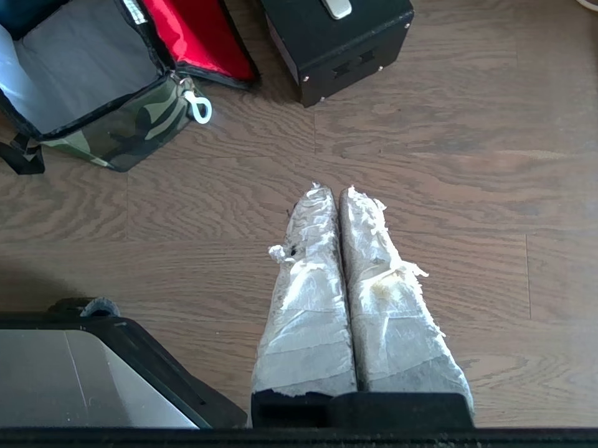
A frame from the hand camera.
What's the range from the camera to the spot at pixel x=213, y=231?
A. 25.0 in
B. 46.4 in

A

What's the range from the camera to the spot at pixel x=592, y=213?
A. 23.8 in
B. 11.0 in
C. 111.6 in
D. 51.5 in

A

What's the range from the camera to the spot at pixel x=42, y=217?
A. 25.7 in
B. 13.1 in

A

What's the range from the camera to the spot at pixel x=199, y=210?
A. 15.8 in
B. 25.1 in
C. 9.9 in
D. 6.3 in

B

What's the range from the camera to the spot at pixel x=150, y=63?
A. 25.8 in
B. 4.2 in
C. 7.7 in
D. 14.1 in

A

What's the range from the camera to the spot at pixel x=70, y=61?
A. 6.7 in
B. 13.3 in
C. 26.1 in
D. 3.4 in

C

